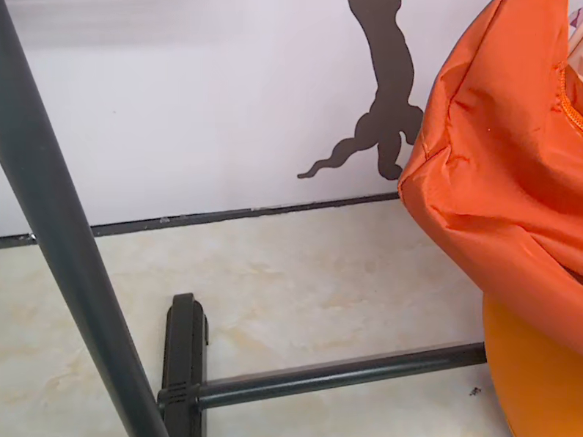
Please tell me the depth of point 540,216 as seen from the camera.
23.2 centimeters

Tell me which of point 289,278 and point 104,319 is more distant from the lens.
point 289,278

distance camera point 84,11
53.7 centimeters

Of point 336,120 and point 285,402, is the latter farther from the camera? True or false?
false

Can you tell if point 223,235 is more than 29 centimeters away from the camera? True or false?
true

